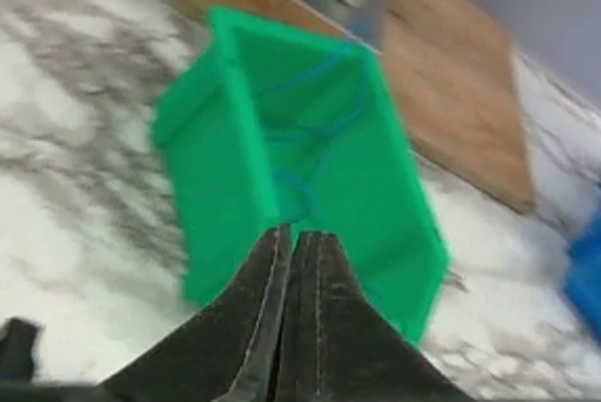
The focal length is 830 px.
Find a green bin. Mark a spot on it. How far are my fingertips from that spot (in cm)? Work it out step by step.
Where the fingertips would meet: pixel (302, 253), depth ~ 14.9 cm
Green bin: pixel (324, 171), depth ~ 50.0 cm
Forward = object depth - fingertip depth = 50.0 - 14.9 = 35.1 cm
Right of the fingertips ~ -0.2 cm
Down from the fingertips ~ -0.5 cm
Total distance = sqrt(forward**2 + right**2 + down**2) = sqrt(35.1**2 + (-0.2)**2 + (-0.5)**2) = 35.1 cm
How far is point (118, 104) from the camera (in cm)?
45.1
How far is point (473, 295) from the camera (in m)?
0.575
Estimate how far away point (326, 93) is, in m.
0.503
